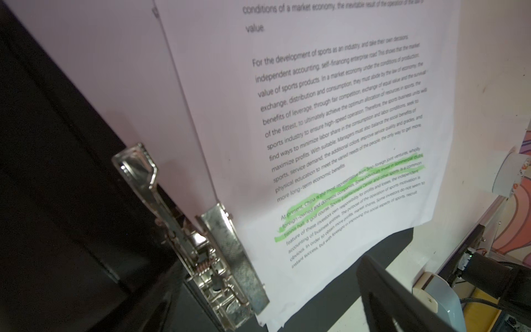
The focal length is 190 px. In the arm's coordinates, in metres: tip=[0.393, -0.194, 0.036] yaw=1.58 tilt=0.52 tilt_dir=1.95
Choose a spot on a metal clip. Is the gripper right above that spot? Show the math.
Metal clip: pixel (218, 259)
Going straight down, the gripper lands at: (248, 244)
Error right in the image ≈ -0.020 m
Error up in the image ≈ 0.005 m (measured in the arm's xy plane; from this camera angle, the point appears below the landing spot)
Image right, in the arm's axes = (cos(yaw), sin(yaw)) = (cos(1.58), sin(1.58)) = (-0.009, 1.000)
Image up, in the arm's axes = (-sin(yaw), cos(yaw)) = (-1.000, -0.009)
Move = error right × image right + error up × image up = -0.020 × (-0.009, 1.000) + 0.005 × (-1.000, -0.009) = (-0.005, -0.020) m
Goal = tip + move = (0.393, -0.194) + (-0.005, -0.020) = (0.388, -0.214) m
Length of the move = √((-0.005)² + (-0.020)²) = 0.021 m
Lined up (within 0.02 m)? 0.021 ≥ 0.02, so no
